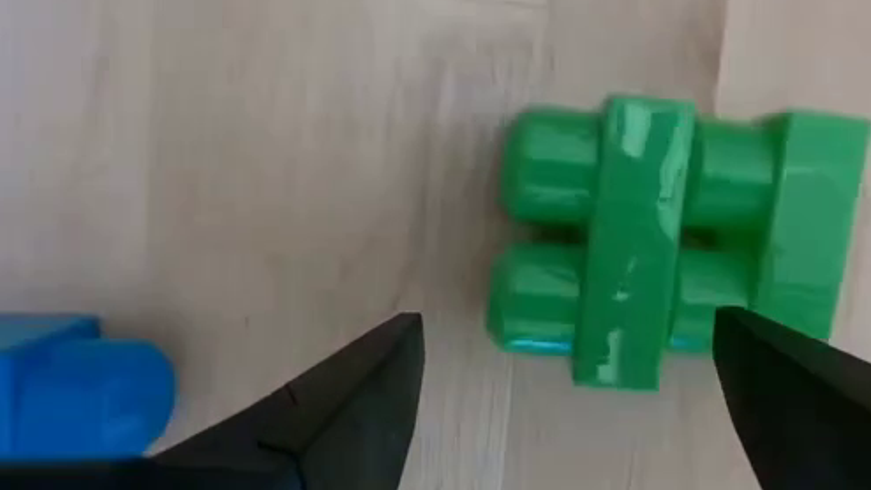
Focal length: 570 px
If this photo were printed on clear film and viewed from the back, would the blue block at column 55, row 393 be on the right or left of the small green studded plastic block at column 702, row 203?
right
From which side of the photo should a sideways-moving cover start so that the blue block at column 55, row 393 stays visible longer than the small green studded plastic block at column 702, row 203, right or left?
right
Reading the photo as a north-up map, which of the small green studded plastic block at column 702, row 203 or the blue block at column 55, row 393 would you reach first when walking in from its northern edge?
the small green studded plastic block
